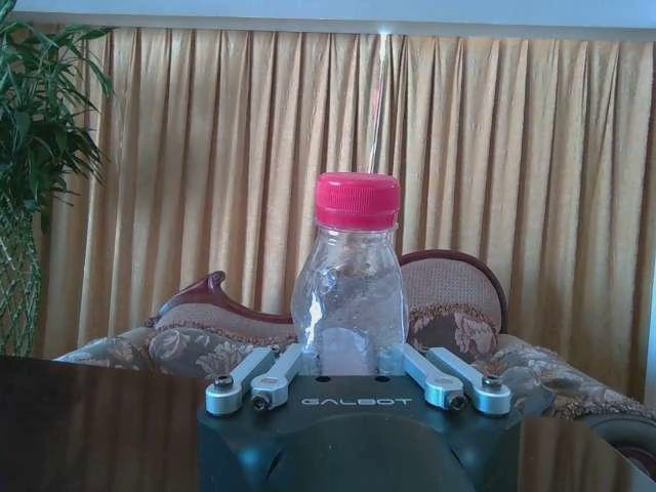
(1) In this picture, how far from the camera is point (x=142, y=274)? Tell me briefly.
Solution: I'd estimate 8.4 feet.
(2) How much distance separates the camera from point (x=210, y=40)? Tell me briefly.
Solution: 8.2 feet or so.
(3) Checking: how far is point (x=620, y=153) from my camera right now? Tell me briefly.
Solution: The camera is 7.6 feet from point (x=620, y=153).
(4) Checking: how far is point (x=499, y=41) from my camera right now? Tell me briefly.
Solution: Somewhere near 7.8 feet.
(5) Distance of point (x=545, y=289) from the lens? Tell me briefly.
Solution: 7.7 feet or so.
